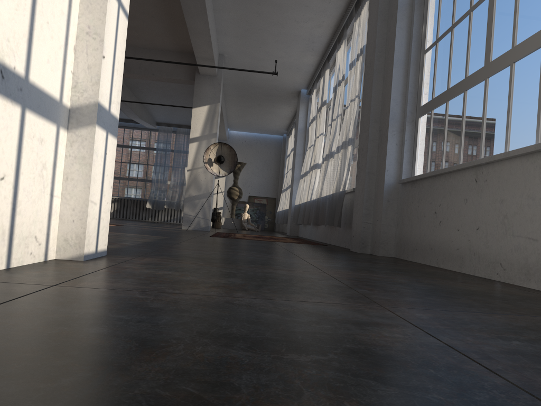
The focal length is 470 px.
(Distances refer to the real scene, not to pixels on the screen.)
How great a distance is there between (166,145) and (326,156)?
1199 centimetres

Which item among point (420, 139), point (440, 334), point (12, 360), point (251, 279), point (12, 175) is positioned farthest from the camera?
point (420, 139)

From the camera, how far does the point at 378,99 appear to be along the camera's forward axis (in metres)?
5.69

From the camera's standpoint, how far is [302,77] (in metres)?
11.6

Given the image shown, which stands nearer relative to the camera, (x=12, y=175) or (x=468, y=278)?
(x=12, y=175)

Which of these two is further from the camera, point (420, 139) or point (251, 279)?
point (420, 139)

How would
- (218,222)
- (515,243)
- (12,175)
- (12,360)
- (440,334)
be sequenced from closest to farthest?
1. (12,360)
2. (440,334)
3. (12,175)
4. (515,243)
5. (218,222)

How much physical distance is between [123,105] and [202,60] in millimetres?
5723

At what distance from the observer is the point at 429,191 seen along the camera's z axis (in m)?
4.44

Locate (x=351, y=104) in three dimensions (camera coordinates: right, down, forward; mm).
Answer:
(919, -1652, 7105)

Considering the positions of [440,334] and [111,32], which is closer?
[440,334]

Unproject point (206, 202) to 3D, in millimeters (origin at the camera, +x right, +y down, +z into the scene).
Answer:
(-1870, -245, 10400)

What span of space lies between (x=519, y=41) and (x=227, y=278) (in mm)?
2746

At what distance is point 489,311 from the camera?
174 centimetres

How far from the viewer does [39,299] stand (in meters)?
1.28

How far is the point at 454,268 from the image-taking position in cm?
380

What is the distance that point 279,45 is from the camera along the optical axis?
9.71m

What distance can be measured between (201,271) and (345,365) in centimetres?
147

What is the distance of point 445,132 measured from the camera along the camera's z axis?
4.45m

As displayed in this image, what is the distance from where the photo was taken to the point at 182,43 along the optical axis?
9996 mm

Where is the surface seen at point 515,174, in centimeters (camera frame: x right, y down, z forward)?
(147, -25, 305)

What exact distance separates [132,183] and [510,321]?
18.8 m

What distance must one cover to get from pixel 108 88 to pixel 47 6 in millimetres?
550
